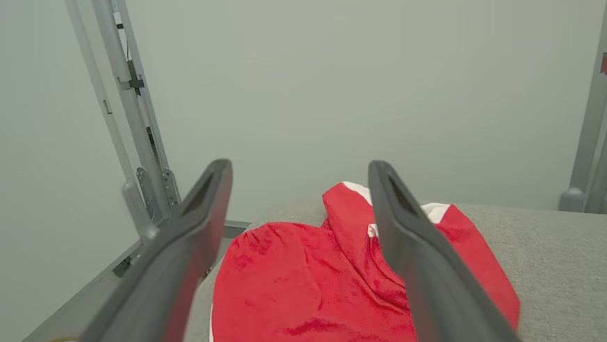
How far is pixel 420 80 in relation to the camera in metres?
0.680

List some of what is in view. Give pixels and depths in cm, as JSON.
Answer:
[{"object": "garment", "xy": [310, 318], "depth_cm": 30.0}]

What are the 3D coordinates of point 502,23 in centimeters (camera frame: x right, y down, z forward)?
(35.2, -26.2, 59.3)

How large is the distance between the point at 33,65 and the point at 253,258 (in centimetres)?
62.1

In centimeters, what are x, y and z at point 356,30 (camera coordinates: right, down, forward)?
(10.6, -28.3, 67.3)

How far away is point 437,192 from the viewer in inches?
30.63

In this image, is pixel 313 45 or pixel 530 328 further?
pixel 313 45

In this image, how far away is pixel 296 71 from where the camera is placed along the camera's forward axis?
750 mm

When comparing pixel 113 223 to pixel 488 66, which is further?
pixel 113 223

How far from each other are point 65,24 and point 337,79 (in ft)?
1.962

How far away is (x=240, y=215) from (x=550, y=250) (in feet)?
2.597

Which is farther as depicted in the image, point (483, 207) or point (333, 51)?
point (333, 51)

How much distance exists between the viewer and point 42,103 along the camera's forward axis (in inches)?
25.80

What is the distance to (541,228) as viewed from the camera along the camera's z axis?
1.289 ft

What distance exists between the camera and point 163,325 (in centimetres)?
6.2

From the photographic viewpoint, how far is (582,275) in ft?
1.045

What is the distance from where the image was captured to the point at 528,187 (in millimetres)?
712

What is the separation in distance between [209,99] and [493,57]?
0.639 meters
